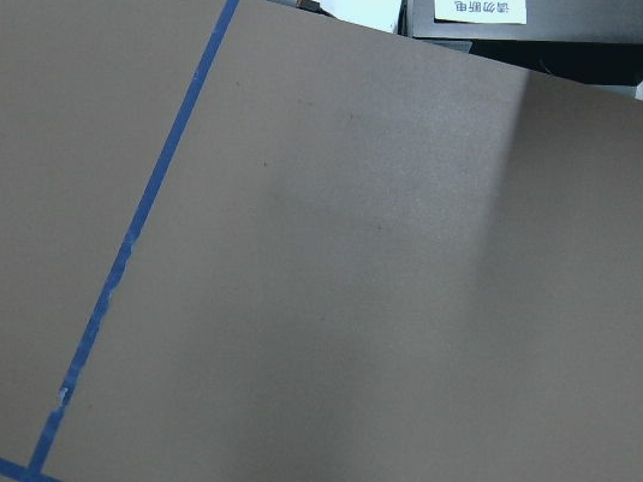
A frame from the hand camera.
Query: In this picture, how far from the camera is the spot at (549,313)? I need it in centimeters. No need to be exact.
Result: The range from the camera to the spot at (549,313) is 40 cm.
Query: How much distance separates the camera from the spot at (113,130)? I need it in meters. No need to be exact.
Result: The range from the camera to the spot at (113,130) is 0.44 m.
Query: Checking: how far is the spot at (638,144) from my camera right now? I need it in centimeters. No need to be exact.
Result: In camera coordinates, the spot at (638,144) has a depth of 42 cm.
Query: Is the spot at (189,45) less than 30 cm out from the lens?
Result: No
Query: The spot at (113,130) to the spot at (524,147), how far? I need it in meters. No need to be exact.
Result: The straight-line distance between the spot at (113,130) and the spot at (524,147) is 0.32 m.
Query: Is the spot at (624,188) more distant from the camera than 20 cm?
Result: Yes
